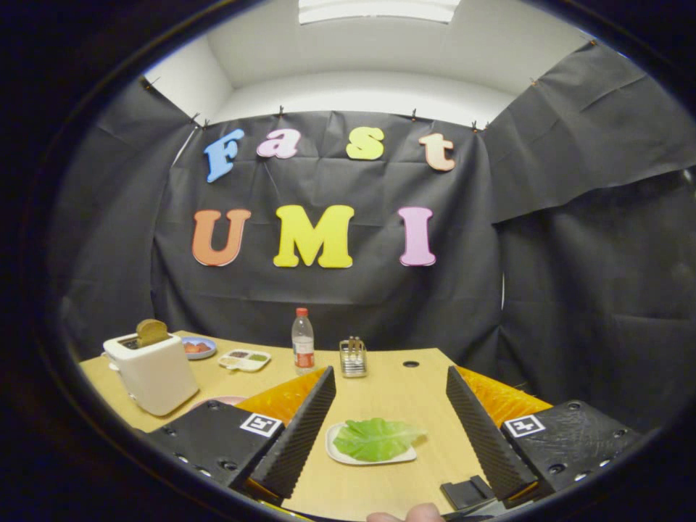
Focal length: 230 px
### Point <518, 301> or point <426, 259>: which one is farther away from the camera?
That's point <426, 259>.

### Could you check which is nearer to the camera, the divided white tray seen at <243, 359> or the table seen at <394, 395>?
The nearer one is the table.

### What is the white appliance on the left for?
It is used for toasting slices of bread.

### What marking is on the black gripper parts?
Black-and-white square markers

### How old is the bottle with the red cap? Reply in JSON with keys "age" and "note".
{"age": null, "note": "The bottle's age can't be told from the photo."}

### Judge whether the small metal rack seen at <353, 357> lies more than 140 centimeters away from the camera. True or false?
false

